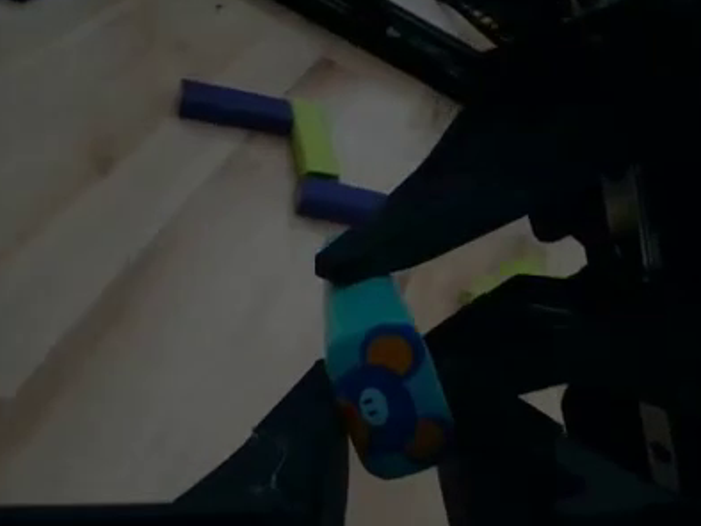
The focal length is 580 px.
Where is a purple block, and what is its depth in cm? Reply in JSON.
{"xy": [212, 103], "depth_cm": 37.4}
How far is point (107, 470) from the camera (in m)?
0.235
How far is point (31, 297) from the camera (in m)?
0.269
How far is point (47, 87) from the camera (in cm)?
35.2
